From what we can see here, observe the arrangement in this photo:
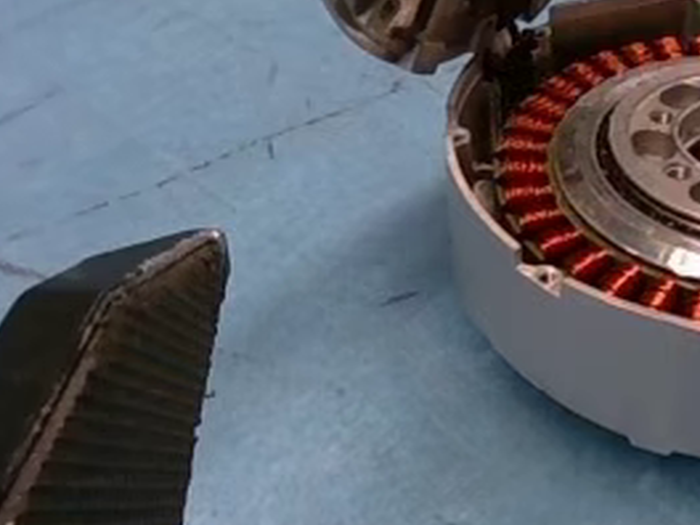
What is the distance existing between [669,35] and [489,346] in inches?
2.70

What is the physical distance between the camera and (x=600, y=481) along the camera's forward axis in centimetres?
14.9

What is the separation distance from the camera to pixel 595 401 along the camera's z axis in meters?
0.142

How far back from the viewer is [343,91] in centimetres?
22.9

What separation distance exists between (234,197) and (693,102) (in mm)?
89

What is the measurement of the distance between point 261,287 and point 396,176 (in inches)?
1.47

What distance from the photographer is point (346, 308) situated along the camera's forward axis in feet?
0.593

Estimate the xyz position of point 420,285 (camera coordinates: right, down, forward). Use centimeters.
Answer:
(1.2, 0.4, 18.3)

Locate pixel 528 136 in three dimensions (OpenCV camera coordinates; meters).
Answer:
(0.029, -0.021, 0.168)

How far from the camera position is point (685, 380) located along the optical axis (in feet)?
0.423

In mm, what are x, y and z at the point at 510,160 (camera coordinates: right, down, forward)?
(26, -16, 165)

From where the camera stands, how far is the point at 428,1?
0.155 metres

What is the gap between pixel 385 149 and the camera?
21.2cm

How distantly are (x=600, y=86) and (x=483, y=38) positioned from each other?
0.87 inches

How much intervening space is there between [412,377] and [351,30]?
56 millimetres

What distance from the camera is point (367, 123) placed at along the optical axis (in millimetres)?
220

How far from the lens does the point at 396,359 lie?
17.1cm

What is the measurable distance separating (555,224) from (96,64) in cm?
13.6
